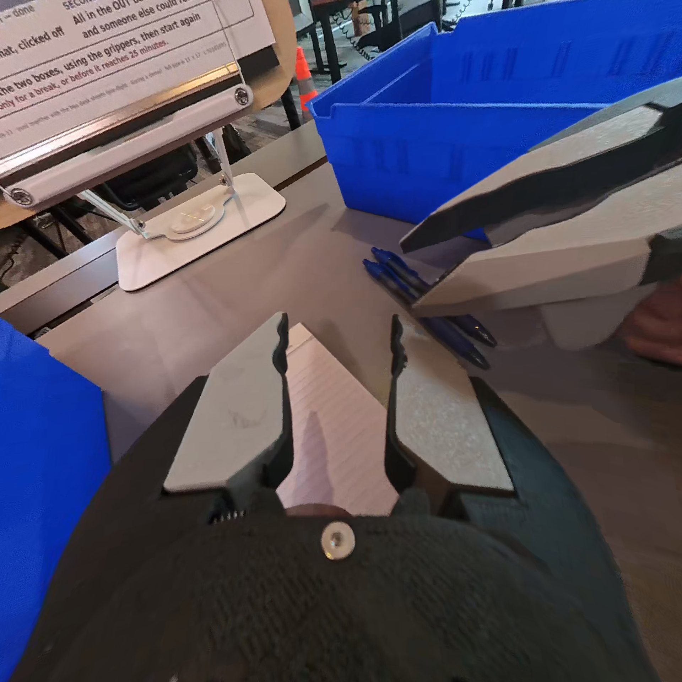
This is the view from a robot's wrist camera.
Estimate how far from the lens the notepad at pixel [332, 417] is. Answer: About 19 cm from the camera.
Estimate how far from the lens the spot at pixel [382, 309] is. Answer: About 23 cm from the camera.
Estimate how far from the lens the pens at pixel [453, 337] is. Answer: About 19 cm from the camera.
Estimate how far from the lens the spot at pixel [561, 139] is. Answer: About 12 cm from the camera.
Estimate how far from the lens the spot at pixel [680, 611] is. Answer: About 11 cm from the camera.
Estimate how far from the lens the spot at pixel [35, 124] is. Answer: About 21 cm from the camera.
